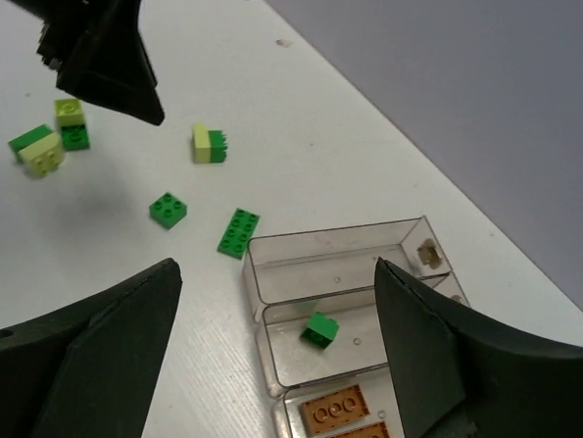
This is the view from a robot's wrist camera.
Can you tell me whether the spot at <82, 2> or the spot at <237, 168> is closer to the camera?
The spot at <82, 2> is the nearer one.
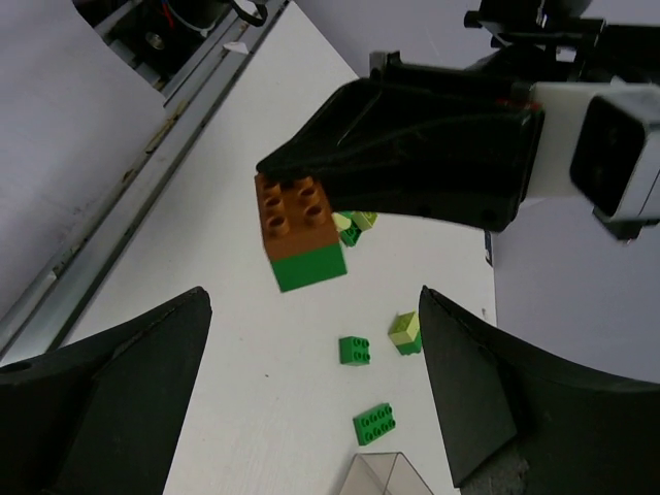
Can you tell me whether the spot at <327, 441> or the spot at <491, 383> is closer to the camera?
The spot at <491, 383> is the nearer one.
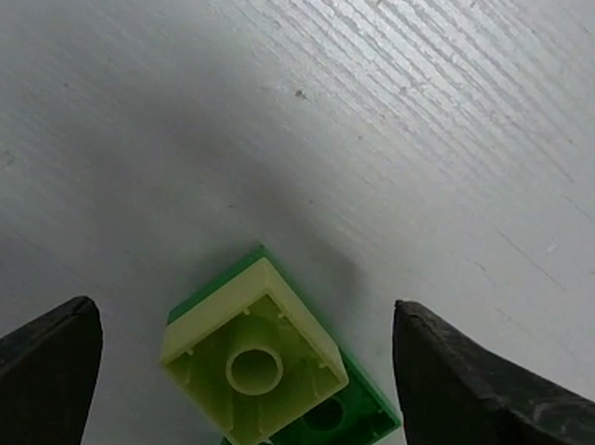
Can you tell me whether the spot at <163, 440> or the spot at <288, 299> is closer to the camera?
The spot at <288, 299> is the nearer one.
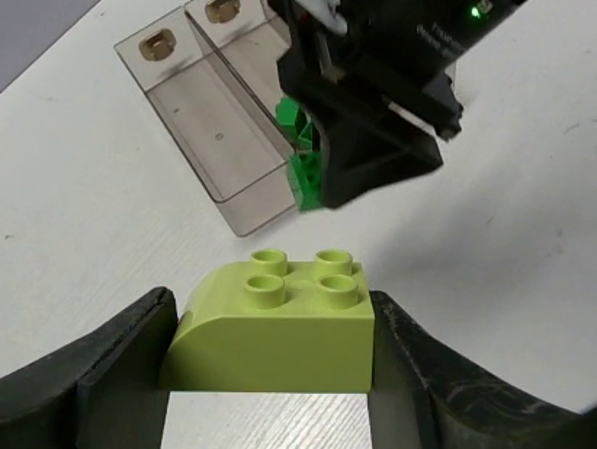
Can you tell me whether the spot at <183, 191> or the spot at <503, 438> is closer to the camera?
The spot at <503, 438> is the nearer one.
